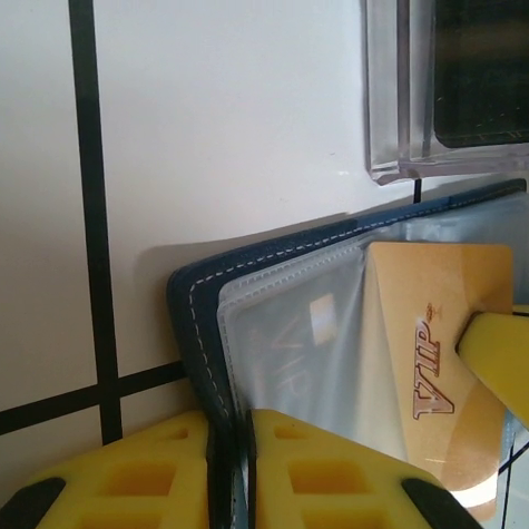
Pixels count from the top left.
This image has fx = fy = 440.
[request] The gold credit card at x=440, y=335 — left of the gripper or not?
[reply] No
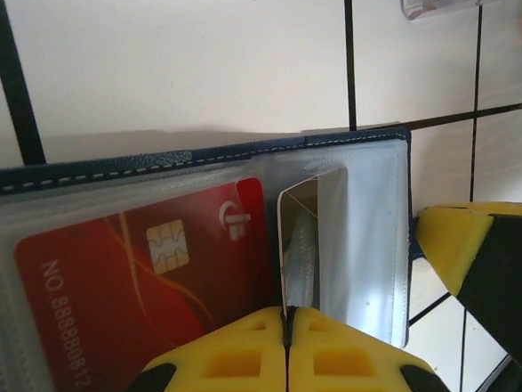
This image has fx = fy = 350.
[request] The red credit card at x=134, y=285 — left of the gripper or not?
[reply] Yes
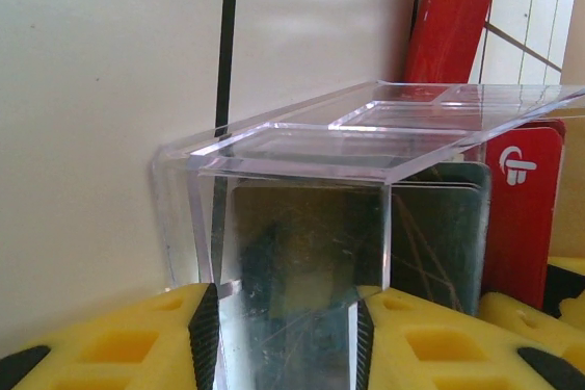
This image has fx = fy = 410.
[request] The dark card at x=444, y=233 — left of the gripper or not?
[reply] No
